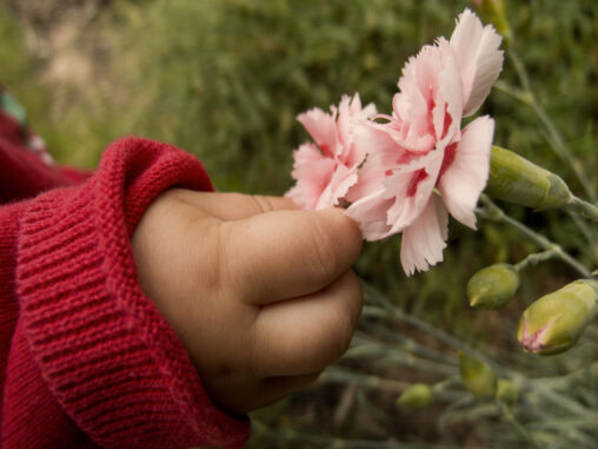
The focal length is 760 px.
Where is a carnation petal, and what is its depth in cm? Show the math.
Position in the image: (467, 171)
Edge pixels: (456, 218), (484, 116)
Size in pixels = √((484 − 456)² + (218 − 116)²) = 106 px
True size ≈ 1.9 cm
Distance from the camera = focal length × true size ÷ size in pixels = 760 × 1.9 ÷ 106 = 13.6 cm
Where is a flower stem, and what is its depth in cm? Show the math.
Position in the image: (531, 235)
Edge pixels: (480, 198), (592, 276)
Size in pixels = √((592 − 480)² + (276 − 198)²) = 136 px
True size ≈ 2.9 cm
Distance from the camera = focal length × true size ÷ size in pixels = 760 × 2.9 ÷ 136 = 16.2 cm
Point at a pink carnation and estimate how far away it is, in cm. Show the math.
Position in the image: (430, 146)
Edge pixels: (404, 269), (474, 17)
Size in pixels = √((474 − 404)² + (269 − 17)²) = 262 px
True size ≈ 4.8 cm
Distance from the camera = focal length × true size ÷ size in pixels = 760 × 4.8 ÷ 262 = 13.9 cm
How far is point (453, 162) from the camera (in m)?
0.140
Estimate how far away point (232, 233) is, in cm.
16.0
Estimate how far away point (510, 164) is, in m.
0.142
